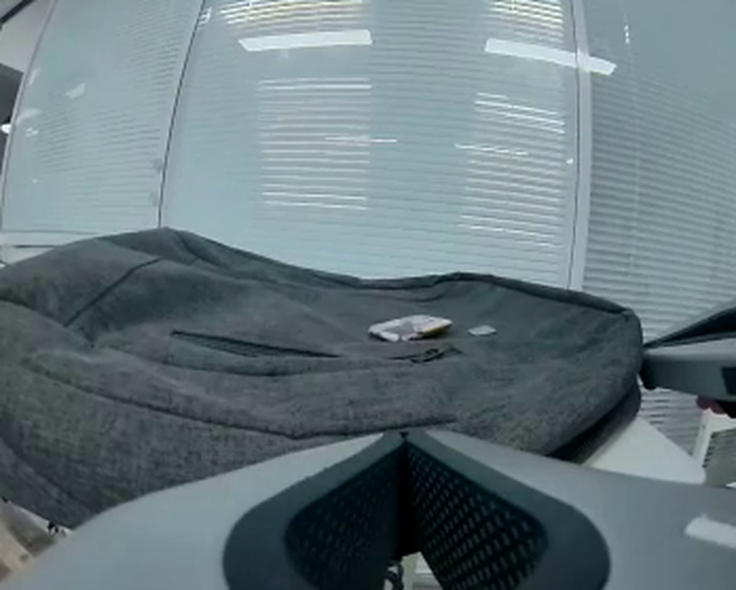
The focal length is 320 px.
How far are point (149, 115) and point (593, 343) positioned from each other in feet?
3.954

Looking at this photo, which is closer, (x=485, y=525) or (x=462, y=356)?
(x=485, y=525)

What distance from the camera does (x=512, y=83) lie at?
0.645 meters

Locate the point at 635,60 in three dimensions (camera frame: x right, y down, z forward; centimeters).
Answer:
(71.7, -64.5, 56.1)

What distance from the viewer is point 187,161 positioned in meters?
0.818

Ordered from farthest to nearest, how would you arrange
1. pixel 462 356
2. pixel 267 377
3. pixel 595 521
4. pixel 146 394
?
pixel 462 356 > pixel 267 377 > pixel 146 394 > pixel 595 521

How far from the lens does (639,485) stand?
5.1cm

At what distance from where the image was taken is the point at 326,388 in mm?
135

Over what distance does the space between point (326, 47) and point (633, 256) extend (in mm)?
971

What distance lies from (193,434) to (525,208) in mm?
768

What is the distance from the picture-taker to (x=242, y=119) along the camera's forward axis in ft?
2.548

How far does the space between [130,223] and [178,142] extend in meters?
0.288

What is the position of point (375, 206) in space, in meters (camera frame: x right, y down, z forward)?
(0.016, -0.213, 0.745)

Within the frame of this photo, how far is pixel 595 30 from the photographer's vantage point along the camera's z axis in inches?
22.55

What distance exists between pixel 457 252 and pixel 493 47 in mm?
548

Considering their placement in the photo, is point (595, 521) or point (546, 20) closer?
point (595, 521)

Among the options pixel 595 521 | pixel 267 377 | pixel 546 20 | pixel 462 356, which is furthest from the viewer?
pixel 546 20

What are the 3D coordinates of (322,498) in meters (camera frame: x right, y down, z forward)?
(-0.012, 0.049, 0.071)

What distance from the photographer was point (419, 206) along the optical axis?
0.726m

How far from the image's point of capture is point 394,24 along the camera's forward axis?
676 millimetres

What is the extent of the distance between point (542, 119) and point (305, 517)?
34.27 inches

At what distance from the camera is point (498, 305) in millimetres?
324

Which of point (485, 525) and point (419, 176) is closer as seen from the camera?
point (485, 525)
